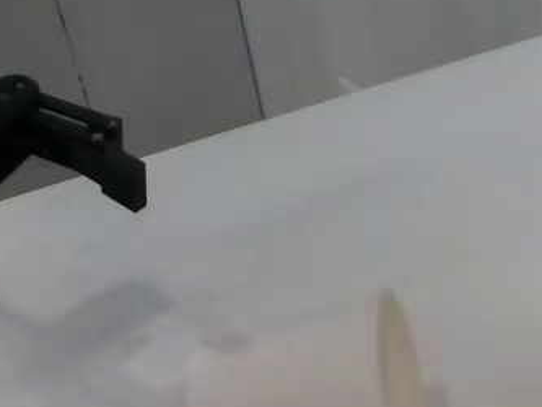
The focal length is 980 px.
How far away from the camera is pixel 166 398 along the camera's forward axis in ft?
1.564

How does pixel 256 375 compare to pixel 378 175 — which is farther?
pixel 378 175

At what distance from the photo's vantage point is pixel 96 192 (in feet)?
2.308

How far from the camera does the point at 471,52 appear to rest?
1.183m

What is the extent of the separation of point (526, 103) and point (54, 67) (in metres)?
1.179

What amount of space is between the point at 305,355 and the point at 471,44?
2.821ft

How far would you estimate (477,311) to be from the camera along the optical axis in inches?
19.64

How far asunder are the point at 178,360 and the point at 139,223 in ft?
0.543

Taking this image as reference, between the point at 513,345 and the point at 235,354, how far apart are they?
5.86 inches

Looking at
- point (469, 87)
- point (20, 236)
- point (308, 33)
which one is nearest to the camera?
point (20, 236)

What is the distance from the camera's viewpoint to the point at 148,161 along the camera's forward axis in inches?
29.10

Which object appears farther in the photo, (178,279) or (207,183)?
(207,183)

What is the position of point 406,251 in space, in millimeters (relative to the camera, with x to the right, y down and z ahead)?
(77, 27, 562)

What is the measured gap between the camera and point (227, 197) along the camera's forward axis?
0.663 meters

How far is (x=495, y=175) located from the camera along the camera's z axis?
62.8 cm

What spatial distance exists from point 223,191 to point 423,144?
14.3 centimetres

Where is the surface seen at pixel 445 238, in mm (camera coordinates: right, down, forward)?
(100, 20, 568)

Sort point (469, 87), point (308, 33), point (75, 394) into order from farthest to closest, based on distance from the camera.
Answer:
point (308, 33) > point (469, 87) > point (75, 394)

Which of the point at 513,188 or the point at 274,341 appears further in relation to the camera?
the point at 513,188

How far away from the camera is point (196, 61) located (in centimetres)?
180.3

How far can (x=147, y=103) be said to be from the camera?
1.814m

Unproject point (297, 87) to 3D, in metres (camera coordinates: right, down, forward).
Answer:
(0.045, -0.201, 1.695)

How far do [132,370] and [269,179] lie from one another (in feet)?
0.697
